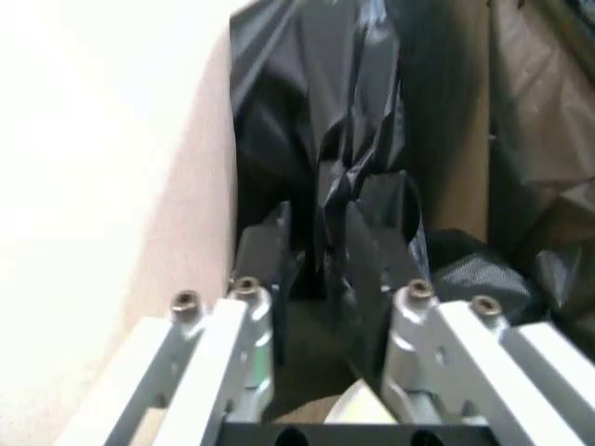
- the spot at pixel (8, 179) depth from viewpoint: 7 in
